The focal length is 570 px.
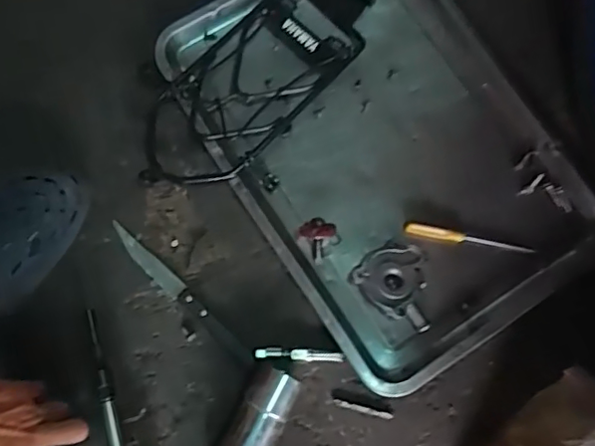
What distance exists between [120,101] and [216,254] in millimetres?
212

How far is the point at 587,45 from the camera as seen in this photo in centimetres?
63.9

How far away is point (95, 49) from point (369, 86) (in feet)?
1.10

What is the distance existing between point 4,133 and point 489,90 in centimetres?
57.1

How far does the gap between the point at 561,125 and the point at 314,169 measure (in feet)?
0.99

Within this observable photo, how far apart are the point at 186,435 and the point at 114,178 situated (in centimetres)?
29.0

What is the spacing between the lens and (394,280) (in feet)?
2.00

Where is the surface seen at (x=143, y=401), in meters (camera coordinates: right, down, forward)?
(-0.160, 0.186, 0.584)

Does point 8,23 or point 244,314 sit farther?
point 8,23

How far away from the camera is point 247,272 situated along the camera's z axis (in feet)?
2.04

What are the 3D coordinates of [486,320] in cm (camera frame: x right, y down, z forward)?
(20.0, 10.3, 60.0)

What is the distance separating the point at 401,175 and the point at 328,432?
0.30m

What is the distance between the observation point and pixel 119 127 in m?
0.65

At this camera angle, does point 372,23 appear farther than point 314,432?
Yes

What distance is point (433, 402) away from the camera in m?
0.60

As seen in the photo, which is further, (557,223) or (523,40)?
(523,40)

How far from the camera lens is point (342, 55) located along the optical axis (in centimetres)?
67.7

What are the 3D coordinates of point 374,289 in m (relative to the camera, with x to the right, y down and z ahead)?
(0.082, 0.071, 0.605)

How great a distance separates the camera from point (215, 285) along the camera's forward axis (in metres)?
0.61

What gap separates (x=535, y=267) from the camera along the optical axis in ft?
2.06

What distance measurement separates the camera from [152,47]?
656 mm
